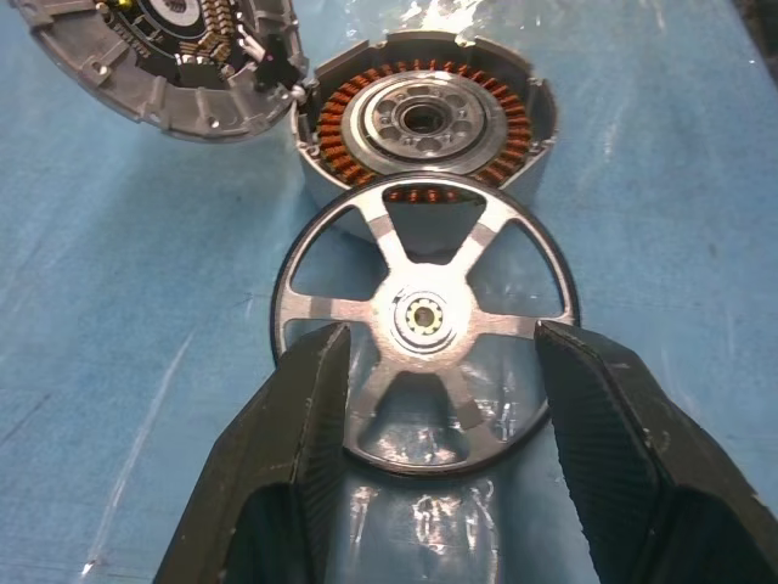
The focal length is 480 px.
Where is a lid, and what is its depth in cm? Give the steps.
Position in the image: (207, 69)
Edges: (66, 70), (305, 70)
Size in the image = 305 - 66 = 239 px
Real size: about 8.0 cm
Depth = focal length * real size / size in the image = 480 * 8.0 / 239 = 16.1 cm
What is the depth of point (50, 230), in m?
0.187
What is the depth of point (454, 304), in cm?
12.1
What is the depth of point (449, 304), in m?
0.121
